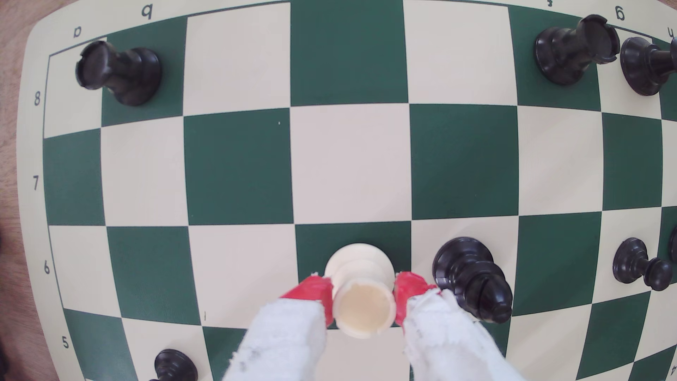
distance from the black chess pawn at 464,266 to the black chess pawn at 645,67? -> 0.106 metres
